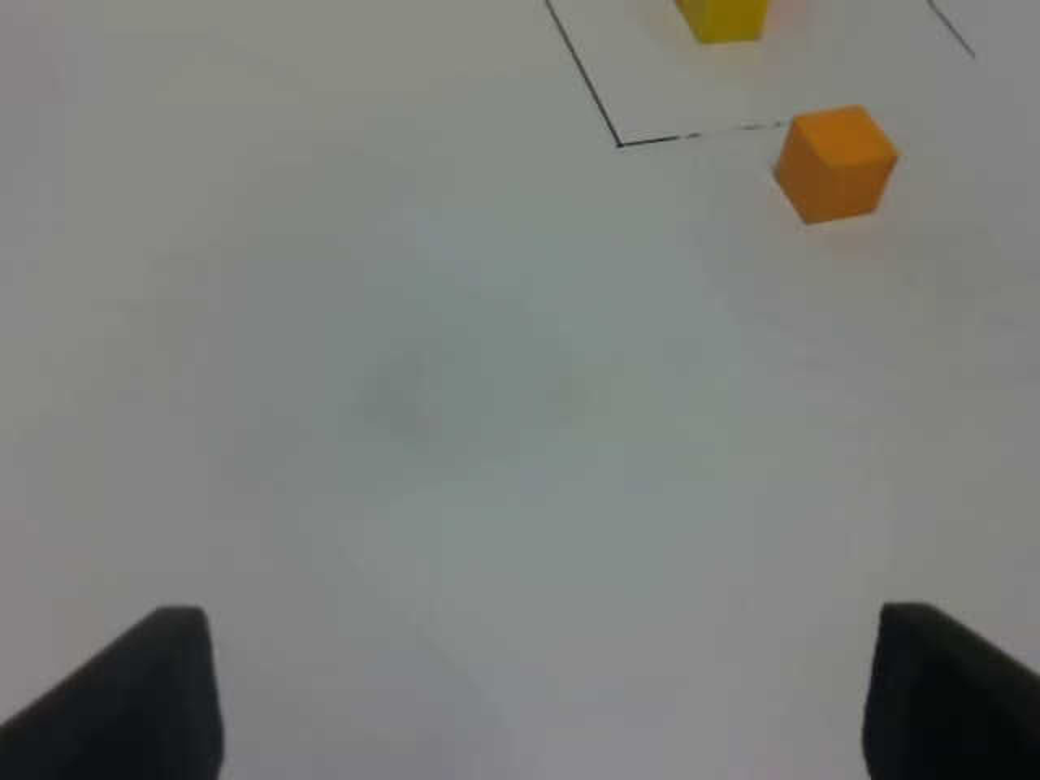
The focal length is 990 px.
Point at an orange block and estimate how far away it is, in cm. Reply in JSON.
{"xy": [839, 158], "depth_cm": 48.4}
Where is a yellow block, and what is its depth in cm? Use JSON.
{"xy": [717, 31], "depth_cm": 59.6}
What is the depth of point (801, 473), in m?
0.419
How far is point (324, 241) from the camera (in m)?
0.489
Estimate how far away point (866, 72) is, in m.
0.586
